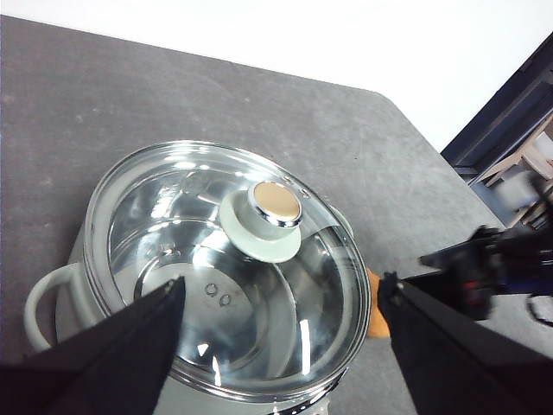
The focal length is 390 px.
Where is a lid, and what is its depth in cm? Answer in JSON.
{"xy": [257, 323], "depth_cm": 40.5}
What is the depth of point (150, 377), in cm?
10.4
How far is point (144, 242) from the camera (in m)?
0.362
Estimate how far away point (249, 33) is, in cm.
79.1
